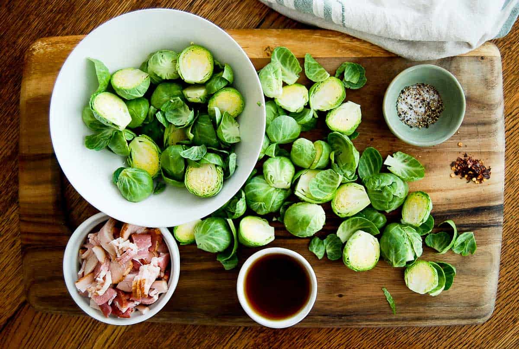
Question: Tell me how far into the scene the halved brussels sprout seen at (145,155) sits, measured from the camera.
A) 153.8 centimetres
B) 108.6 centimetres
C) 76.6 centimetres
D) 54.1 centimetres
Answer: D

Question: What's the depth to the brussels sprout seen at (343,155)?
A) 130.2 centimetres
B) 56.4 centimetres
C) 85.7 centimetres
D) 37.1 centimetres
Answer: B

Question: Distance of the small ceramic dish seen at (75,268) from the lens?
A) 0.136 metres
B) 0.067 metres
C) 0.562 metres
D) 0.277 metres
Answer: C

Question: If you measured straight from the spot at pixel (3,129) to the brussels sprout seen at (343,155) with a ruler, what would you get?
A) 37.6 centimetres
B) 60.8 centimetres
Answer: A

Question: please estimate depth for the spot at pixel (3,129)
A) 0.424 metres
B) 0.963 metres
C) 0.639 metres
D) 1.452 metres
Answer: C

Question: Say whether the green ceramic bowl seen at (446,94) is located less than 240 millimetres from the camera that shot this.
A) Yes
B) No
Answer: B

